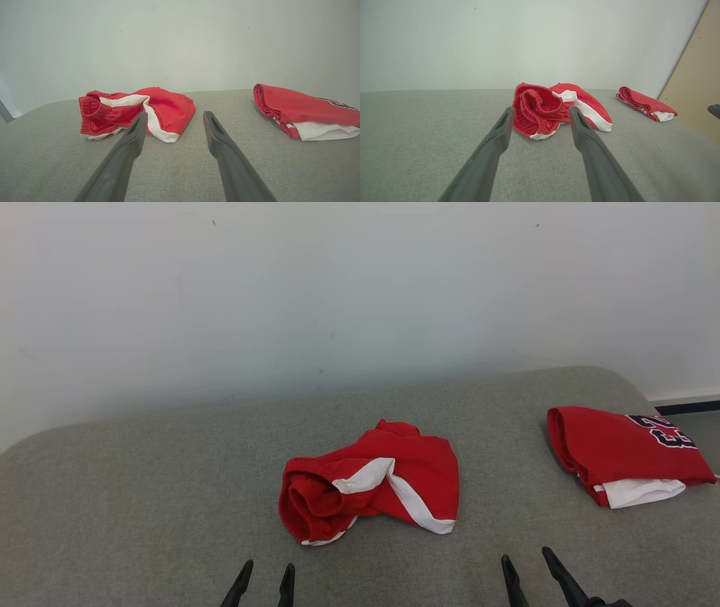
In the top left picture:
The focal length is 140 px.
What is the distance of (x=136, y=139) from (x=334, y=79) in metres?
0.914

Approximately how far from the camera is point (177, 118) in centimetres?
28.3

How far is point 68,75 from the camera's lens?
773 millimetres

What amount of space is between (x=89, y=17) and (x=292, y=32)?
2.908 feet

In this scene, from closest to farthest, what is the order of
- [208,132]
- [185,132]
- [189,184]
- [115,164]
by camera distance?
[115,164]
[208,132]
[189,184]
[185,132]

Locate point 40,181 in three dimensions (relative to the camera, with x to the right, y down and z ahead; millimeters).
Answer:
(-241, 140, 227)

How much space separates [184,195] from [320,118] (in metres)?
0.285

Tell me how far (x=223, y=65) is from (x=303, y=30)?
0.340m

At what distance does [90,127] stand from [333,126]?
463 mm

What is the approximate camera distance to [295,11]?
524 millimetres

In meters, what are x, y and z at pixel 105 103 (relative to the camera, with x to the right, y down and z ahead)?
(-0.147, 0.005, 0.276)

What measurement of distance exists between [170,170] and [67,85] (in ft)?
2.926

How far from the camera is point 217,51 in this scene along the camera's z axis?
2.045 feet

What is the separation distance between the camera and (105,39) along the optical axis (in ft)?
2.177

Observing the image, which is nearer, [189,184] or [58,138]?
[189,184]

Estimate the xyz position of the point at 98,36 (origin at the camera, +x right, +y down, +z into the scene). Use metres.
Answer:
(-0.389, -0.312, 0.659)

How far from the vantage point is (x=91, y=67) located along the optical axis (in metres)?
0.736

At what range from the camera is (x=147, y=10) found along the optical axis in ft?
1.929

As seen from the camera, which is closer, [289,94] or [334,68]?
[289,94]

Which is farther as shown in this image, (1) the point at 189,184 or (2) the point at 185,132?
(2) the point at 185,132

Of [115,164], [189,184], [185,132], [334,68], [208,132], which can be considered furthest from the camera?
[334,68]

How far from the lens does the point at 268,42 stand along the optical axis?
58.3 centimetres

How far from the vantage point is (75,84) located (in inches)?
31.25
